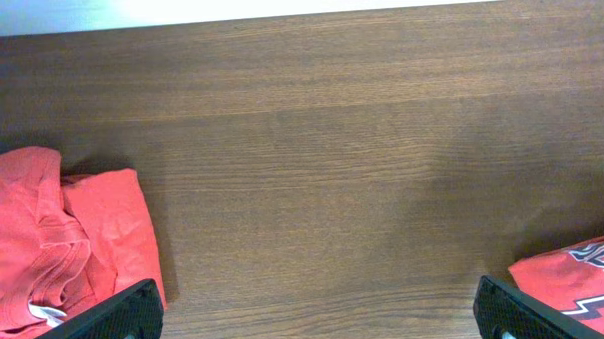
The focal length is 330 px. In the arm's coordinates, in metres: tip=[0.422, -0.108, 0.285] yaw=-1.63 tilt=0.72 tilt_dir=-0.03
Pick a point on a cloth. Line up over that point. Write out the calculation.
Cloth: at (78, 248)
Spot straight below the gripper: (325, 274)
Error right in the picture ≈ -0.276 m
Error up in the picture ≈ 0.025 m
Picture right, in the arm's axes = (cos(yaw), sin(yaw)) = (cos(-1.63), sin(-1.63)) = (-0.059, -0.998)
Picture up, in the arm's axes = (-sin(yaw), cos(yaw)) = (0.998, -0.059)
Move = error right * picture right + error up * picture up = -0.276 * (-0.059, -0.998) + 0.025 * (0.998, -0.059) = (0.041, 0.274) m
Target = tip + move = (0.422, -0.108) + (0.041, 0.274) = (0.463, 0.166) m
Distance to move = sqrt(0.041^2 + 0.274^2) = 0.277 m
Lined up to begin with (within 0.02 m)? 0.277 >= 0.02, so no
